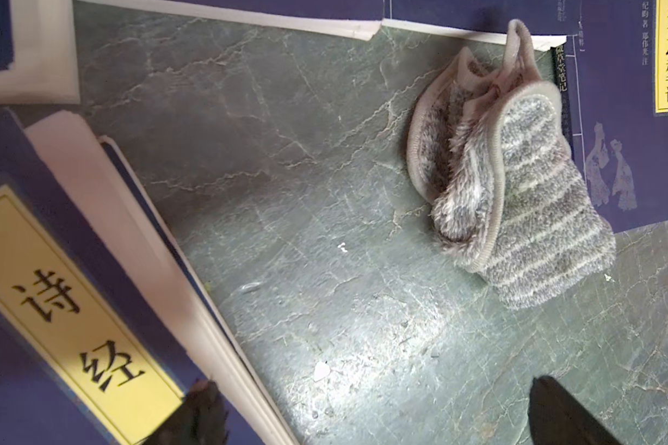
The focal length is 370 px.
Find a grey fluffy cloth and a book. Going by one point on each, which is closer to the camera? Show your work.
Grey fluffy cloth: pixel (520, 227), depth ≈ 18.6 cm
Book: pixel (640, 50), depth ≈ 26.7 cm
Depths: 18.6 < 26.7
Answer: grey fluffy cloth
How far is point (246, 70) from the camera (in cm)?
17.5
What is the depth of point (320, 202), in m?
0.189
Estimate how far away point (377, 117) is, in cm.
20.2
